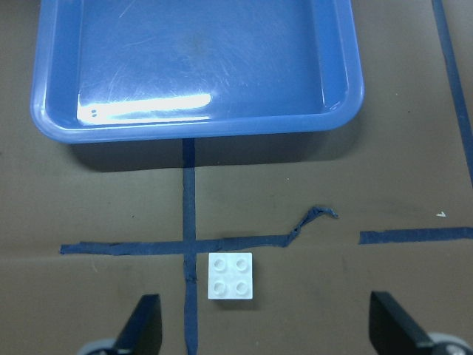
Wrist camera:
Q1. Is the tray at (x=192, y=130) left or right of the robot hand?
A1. Left

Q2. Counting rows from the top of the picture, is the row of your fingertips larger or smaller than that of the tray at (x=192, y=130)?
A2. Larger

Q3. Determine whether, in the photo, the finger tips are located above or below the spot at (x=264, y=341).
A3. Above

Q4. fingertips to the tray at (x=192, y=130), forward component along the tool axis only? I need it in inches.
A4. 4.3 in

